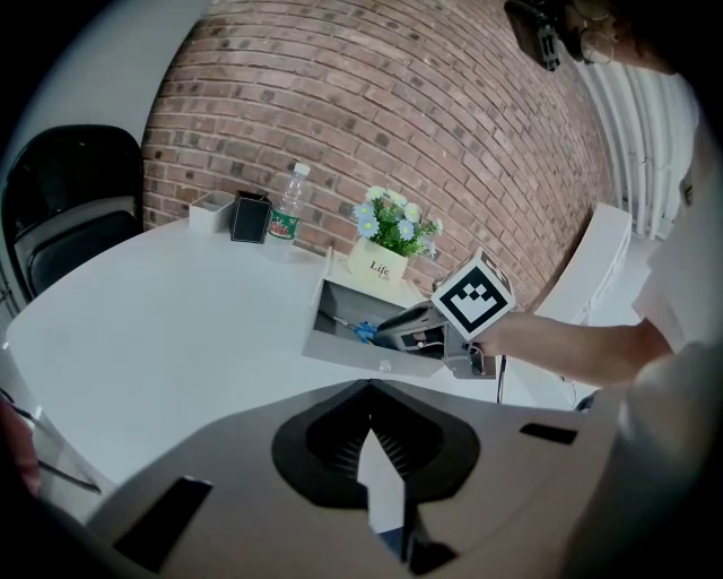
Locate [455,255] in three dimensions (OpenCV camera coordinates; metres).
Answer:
(0.370, -0.153, 0.636)

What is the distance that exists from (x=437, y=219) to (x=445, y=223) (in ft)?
1.018

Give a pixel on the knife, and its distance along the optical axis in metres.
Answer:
[364,333], 0.290 metres

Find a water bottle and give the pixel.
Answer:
(286, 209)

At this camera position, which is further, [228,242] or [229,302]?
[228,242]

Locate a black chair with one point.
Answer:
(69, 214)

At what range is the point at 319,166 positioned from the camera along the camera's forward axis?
0.420 metres

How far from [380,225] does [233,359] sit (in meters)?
0.308

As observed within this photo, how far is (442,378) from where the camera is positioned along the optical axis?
31.5 centimetres

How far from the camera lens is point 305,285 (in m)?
0.371

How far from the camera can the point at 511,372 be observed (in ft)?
1.617

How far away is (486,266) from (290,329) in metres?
0.271

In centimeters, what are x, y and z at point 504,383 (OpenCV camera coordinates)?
(43.5, 28.4, 40.4)

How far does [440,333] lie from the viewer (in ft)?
0.664

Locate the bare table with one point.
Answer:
[170, 339]

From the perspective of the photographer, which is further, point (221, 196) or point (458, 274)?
point (221, 196)

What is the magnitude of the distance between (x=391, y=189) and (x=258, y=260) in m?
0.432

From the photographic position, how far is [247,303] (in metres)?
0.247

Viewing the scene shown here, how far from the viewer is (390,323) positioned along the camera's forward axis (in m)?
0.270

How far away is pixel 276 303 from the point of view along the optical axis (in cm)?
28.1

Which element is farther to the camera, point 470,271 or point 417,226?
point 417,226

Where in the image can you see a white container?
(211, 212)

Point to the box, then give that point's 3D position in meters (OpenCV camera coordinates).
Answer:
(339, 345), at (-0.032, 0.068, 0.213)
